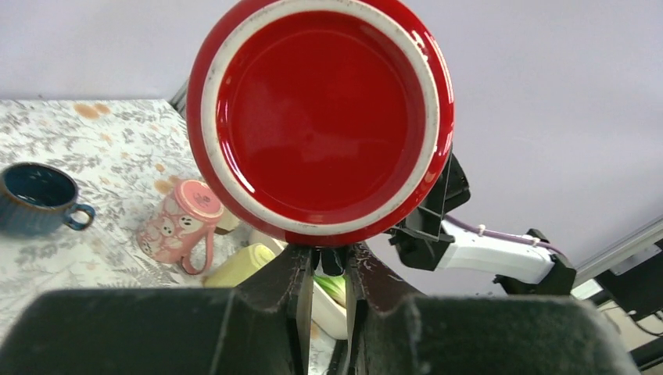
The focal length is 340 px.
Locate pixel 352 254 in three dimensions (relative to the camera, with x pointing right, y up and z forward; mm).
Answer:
(6, -20, 107)

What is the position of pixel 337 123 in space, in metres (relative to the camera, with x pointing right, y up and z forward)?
(0.001, 0.020, 0.100)

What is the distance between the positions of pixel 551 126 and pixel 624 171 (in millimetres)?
193

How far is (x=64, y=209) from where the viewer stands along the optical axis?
40.5cm

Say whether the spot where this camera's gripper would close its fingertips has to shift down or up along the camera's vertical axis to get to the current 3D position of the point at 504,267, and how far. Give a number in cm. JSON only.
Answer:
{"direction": "down", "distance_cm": 9.4}

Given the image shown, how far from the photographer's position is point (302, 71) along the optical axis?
9.7 centimetres

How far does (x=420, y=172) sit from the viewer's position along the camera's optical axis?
10.1 cm

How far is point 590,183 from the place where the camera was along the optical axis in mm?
777

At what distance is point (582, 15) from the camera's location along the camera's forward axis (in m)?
0.690

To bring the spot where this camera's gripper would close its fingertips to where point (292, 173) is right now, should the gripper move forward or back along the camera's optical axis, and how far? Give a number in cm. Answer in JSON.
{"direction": "back", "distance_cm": 4.6}

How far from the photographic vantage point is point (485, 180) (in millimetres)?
824

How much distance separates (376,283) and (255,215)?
0.142 ft

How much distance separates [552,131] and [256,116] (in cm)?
85.4

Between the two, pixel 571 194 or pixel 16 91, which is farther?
pixel 571 194

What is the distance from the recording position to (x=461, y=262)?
1.551ft

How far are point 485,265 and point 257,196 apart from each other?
1.528 ft

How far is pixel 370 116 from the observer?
9.9 cm

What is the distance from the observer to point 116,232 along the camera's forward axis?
0.506m

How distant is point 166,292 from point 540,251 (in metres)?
0.578

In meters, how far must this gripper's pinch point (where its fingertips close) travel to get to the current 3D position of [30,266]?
0.437

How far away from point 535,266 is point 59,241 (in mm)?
662

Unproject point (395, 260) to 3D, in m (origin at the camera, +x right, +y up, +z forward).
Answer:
(0.176, -0.197, 0.951)

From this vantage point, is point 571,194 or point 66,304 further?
point 571,194

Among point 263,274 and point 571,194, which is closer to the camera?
point 263,274

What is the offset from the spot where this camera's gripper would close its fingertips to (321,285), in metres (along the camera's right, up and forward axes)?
(-0.022, -0.180, 0.559)

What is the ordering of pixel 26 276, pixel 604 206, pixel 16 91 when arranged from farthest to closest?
pixel 604 206 → pixel 16 91 → pixel 26 276

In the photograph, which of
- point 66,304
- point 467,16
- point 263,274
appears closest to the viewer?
point 66,304
